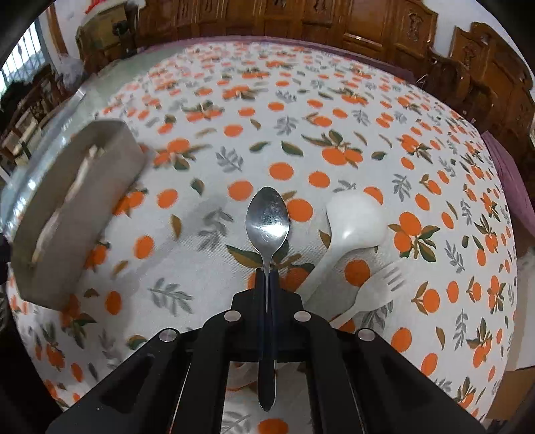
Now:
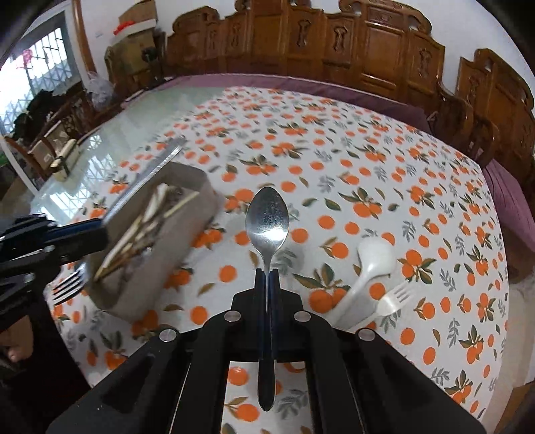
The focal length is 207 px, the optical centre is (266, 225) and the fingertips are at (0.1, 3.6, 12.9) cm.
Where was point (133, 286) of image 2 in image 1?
[43, 268]
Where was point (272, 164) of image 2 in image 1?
[218, 108]
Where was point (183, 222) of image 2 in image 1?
[93, 184]
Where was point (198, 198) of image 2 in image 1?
[111, 155]
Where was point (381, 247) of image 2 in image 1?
[363, 207]
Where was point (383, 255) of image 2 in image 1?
[366, 219]
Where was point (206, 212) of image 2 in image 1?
[125, 171]
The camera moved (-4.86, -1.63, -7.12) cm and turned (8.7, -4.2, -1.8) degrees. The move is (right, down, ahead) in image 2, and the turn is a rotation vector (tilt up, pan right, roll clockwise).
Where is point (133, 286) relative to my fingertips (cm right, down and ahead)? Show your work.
Same point in image 1: (43, 268)
Lens distortion: too large to triangulate
Depth ~ 16.8 cm
Right of the camera ~ -13.2 cm
Down from the camera ~ 6.1 cm
From the fingertips = (right, down, depth) - fingertips = (-13.2, 6.1, 16.8) - (0.1, 3.6, 12.9) = (-13.3, 2.5, 3.9) cm
Would the fingertips close on that exact spot? no
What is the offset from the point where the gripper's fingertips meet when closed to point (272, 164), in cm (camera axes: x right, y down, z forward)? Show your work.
Same point in image 1: (218, 108)
Lens distortion: too large to triangulate
Depth ~ 32.4 cm
Right of the camera ~ 0.9 cm
Down from the camera ~ -9.9 cm
From the fingertips = (right, down, depth) - fingertips = (0.9, -9.9, 32.4) - (0.1, 3.6, 12.9) = (0.8, -13.5, 19.5) cm
Would the fingertips close on that exact spot? no
